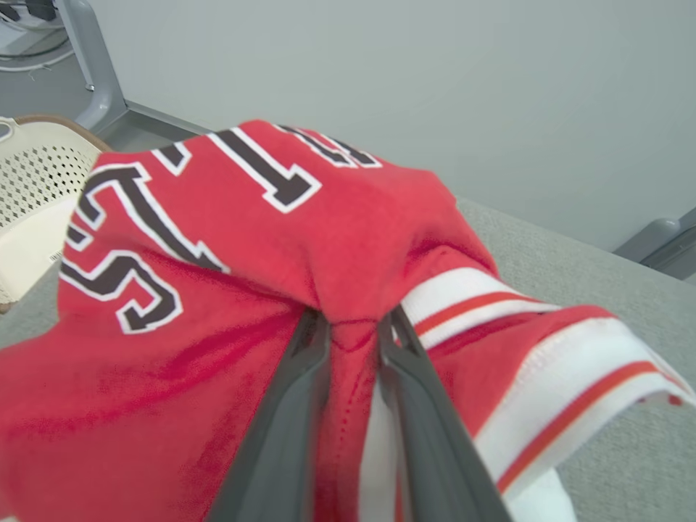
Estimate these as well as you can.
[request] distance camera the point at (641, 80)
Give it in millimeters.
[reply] It's roughly 389 millimeters from the lens.
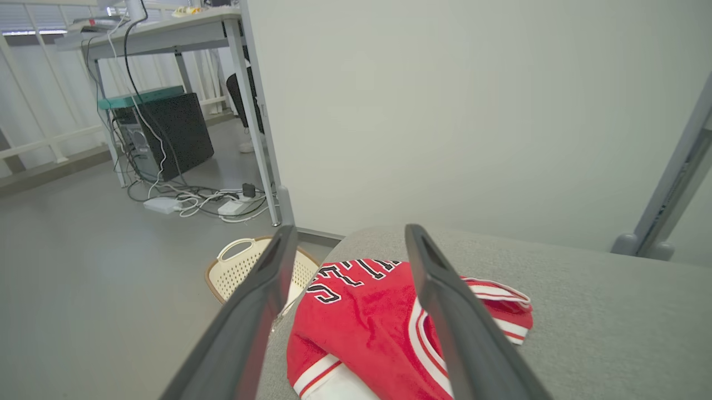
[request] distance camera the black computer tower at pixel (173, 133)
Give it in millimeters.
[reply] It's roughly 1444 millimeters from the lens.
